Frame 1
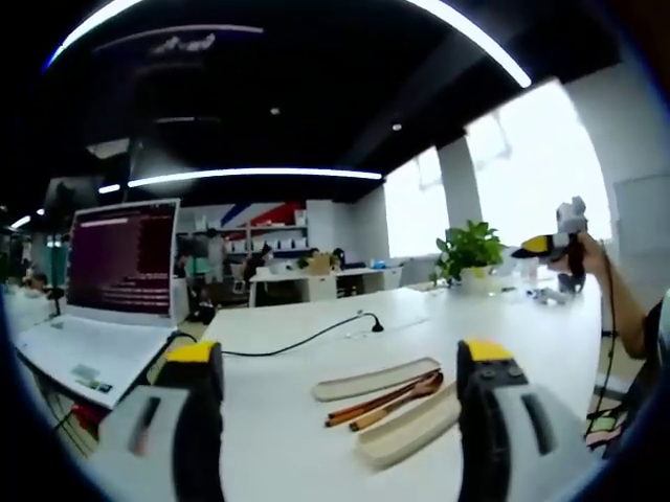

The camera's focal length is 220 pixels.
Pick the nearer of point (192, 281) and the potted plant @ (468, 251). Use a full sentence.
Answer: Comparing point (192, 281) and the potted plant @ (468, 251), the smaller distance from the camera belongs to the potted plant @ (468, 251).
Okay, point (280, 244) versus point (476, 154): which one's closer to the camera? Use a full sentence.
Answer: Of point (476, 154) and point (280, 244), the one nearer the lens is point (476, 154).
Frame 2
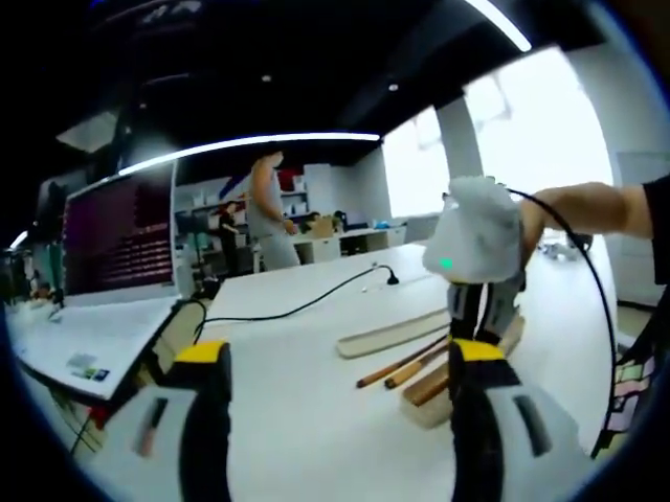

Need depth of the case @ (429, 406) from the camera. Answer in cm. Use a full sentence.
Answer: The camera's distance to the case @ (429, 406) comes out to 17cm.
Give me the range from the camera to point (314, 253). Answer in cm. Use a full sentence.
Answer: The distance between the lens and point (314, 253) is 290cm.
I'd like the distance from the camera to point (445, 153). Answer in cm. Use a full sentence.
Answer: In this image, the depth of point (445, 153) is roughly 273cm.
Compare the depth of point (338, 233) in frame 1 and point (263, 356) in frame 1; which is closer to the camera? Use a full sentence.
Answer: Of point (338, 233) in frame 1 and point (263, 356) in frame 1, the shallower in depth is point (263, 356) in frame 1.
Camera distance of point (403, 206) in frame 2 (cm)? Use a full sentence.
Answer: The camera's distance to point (403, 206) in frame 2 comes out to 394cm.
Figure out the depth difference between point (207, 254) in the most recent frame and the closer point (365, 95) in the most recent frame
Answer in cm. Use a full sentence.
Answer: Compared with point (365, 95) in the most recent frame, point (207, 254) in the most recent frame is farther from the lens by 134cm.
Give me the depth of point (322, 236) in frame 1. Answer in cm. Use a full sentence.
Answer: The photo places point (322, 236) in frame 1 at a depth of 521cm.
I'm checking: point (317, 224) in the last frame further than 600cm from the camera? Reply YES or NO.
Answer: NO
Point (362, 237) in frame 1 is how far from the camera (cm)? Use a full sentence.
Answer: In camera coordinates, point (362, 237) in frame 1 has a depth of 531cm.
